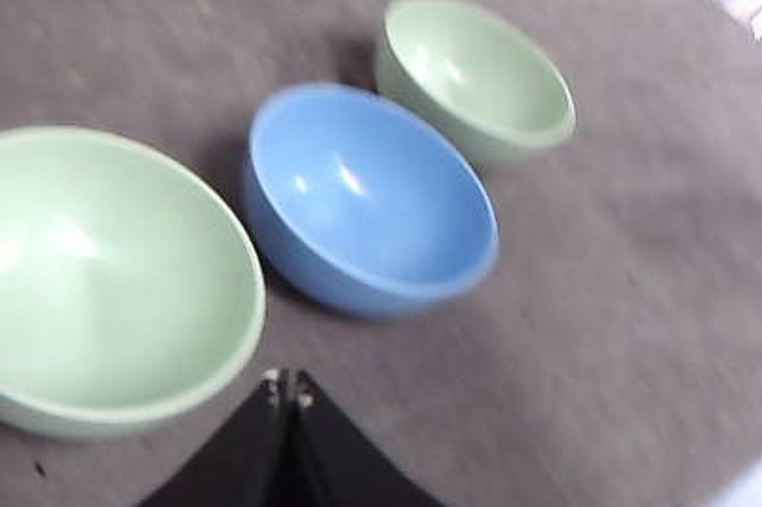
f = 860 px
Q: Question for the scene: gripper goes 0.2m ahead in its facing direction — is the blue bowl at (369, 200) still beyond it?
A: yes
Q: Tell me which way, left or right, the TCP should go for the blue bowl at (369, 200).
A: right
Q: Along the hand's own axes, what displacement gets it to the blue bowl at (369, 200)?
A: right: 0.046m, down: 0.088m and forward: 0.364m
